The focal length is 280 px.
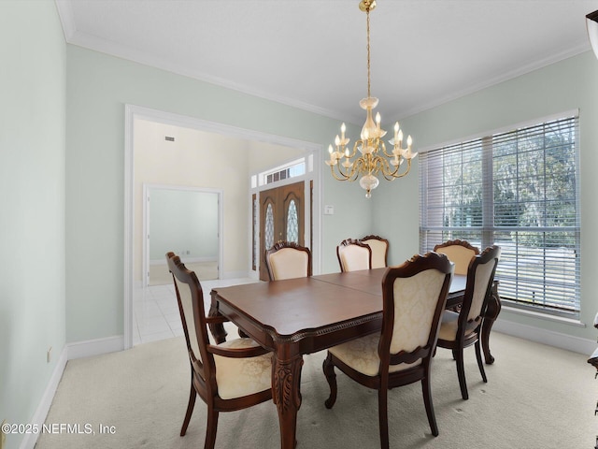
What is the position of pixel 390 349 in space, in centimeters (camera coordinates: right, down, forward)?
(45, 62, 140)

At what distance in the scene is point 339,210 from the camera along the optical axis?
4.24 meters

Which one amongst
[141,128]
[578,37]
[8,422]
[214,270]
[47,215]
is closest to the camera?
[8,422]

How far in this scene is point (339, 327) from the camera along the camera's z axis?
4.37 ft

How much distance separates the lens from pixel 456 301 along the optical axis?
195 centimetres

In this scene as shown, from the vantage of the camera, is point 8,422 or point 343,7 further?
point 343,7

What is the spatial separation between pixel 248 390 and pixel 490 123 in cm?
363

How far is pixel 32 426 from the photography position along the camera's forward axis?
150cm

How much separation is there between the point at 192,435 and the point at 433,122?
13.6 feet

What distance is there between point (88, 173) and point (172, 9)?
61.3 inches

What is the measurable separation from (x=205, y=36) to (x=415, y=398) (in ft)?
10.9

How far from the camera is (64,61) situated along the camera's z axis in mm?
2369

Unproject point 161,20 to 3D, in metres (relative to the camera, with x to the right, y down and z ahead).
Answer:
(-1.13, -1.68, 2.33)

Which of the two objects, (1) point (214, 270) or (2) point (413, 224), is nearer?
(2) point (413, 224)

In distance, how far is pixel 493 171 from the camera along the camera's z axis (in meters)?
3.22

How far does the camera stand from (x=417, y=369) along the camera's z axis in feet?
5.05

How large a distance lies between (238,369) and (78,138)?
2486 mm

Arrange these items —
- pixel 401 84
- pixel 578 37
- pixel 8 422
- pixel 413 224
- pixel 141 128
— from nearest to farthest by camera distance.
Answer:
pixel 8 422
pixel 578 37
pixel 401 84
pixel 413 224
pixel 141 128

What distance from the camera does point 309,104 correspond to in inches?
152

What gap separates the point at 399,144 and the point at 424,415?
1730 mm

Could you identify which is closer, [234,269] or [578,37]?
[578,37]

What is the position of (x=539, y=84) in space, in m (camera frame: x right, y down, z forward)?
(2.43, -1.41, 2.86)

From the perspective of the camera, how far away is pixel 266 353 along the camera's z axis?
137cm
